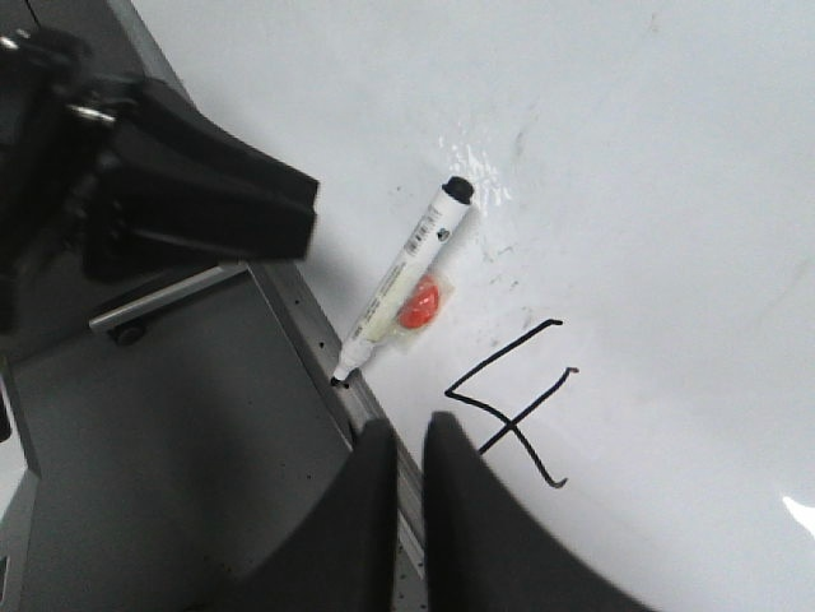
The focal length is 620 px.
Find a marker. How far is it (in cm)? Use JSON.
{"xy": [448, 209], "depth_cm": 27.8}
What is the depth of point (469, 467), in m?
0.091
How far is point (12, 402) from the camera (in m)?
0.437
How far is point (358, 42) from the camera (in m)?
0.362
